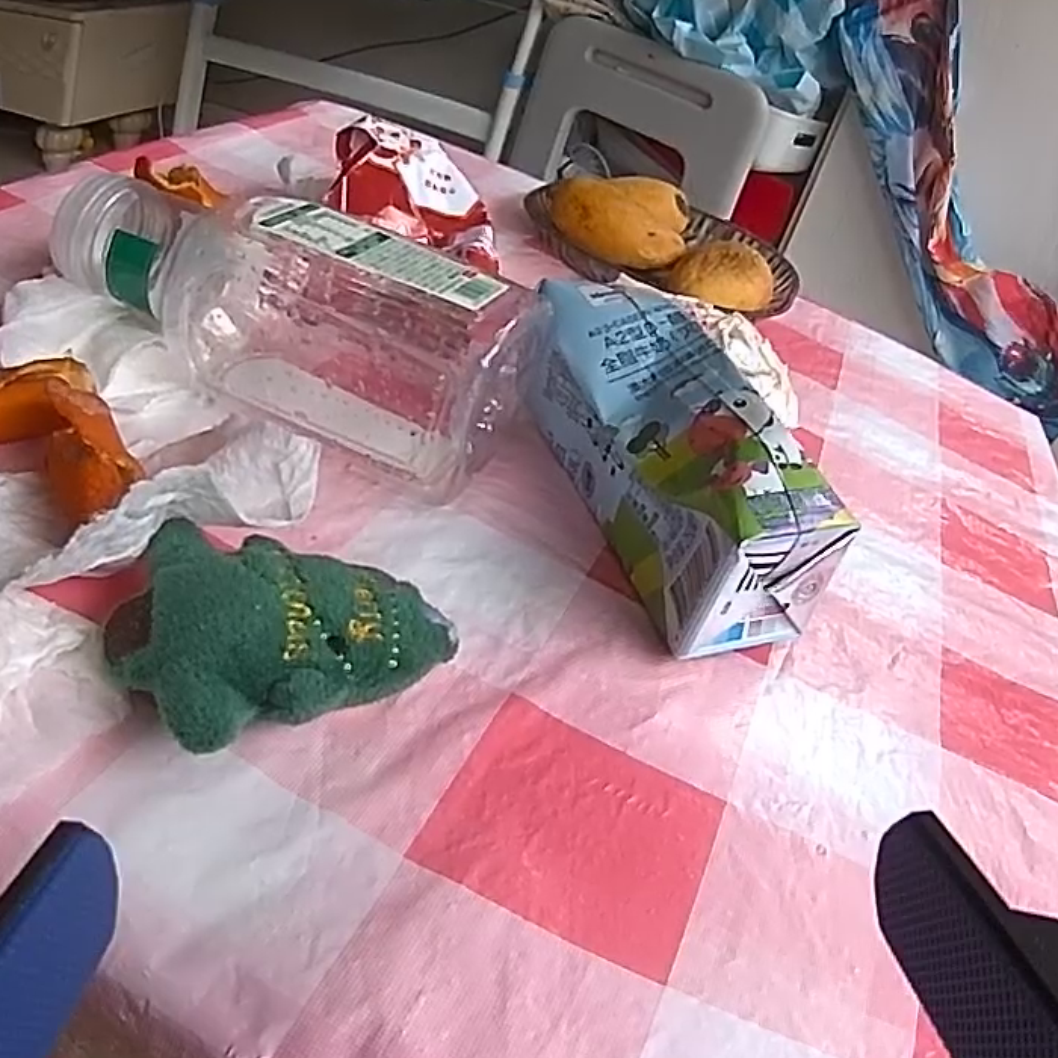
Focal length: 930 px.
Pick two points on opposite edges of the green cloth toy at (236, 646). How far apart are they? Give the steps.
True size ~ 6.0 cm
Endpoints: (114, 610), (391, 693)
Apparent size = sqrt((391 - 114)**2 + (693 - 610)**2) = 289 px
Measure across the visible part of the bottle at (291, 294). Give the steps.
True size ~ 6.3 cm
Endpoints: (238, 401), (333, 210)
Apparent size = sqrt((333 - 238)**2 + (401 - 210)**2) = 213 px
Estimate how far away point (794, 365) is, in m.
0.422
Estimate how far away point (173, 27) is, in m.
1.381
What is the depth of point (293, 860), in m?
0.164
